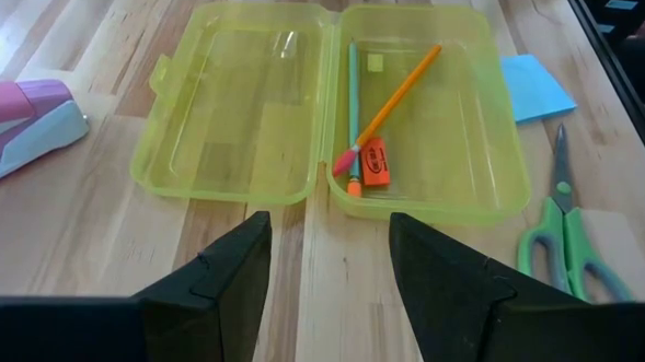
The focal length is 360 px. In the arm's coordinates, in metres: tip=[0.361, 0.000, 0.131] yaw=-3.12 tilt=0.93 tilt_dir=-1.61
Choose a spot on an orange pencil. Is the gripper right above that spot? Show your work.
Orange pencil: at (344, 161)
Where the gripper would land: (306, 317)
Error right in the image ≈ 0.029 m
Error up in the image ≈ 0.111 m
Image right, in the arm's axes = (cos(yaw), sin(yaw)) = (cos(-3.12), sin(-3.12)) = (-1.000, -0.022)
Image up, in the arm's axes = (-sin(yaw), cos(yaw)) = (0.022, -1.000)
Move = error right · image right + error up · image up = 0.029 · (-1.000, -0.022) + 0.111 · (0.022, -1.000) = (-0.027, -0.112) m
Target = tip + move = (0.361, 0.000) + (-0.027, -0.112) = (0.334, -0.112) m
Distance to move = √((-0.027)² + (-0.112)²) = 0.115 m
Lined up (within 0.02 m)? 0.115 ≥ 0.02, so no
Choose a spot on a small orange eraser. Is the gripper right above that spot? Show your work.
Small orange eraser: at (373, 159)
Where the gripper would land: (306, 317)
Error right in the image ≈ 0.055 m
Error up in the image ≈ 0.118 m
Image right, in the arm's axes = (cos(yaw), sin(yaw)) = (cos(-3.12), sin(-3.12)) = (-1.000, -0.022)
Image up, in the arm's axes = (-sin(yaw), cos(yaw)) = (0.022, -1.000)
Move = error right · image right + error up · image up = 0.055 · (-1.000, -0.022) + 0.118 · (0.022, -1.000) = (-0.052, -0.119) m
Target = tip + move = (0.361, 0.000) + (-0.052, -0.119) = (0.309, -0.119) m
Distance to move = √((-0.052)² + (-0.119)²) = 0.130 m
Lined up (within 0.02 m)? 0.130 ≥ 0.02, so no
